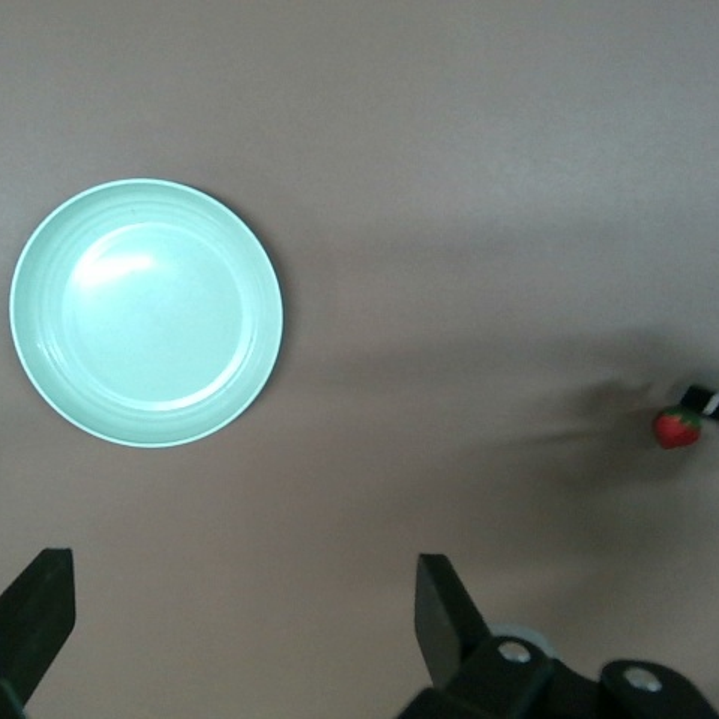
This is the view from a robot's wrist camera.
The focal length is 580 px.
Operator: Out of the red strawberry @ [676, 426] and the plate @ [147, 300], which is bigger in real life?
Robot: the plate
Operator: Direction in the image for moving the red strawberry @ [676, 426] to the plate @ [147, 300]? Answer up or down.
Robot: up
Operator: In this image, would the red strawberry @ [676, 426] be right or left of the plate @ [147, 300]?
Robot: right
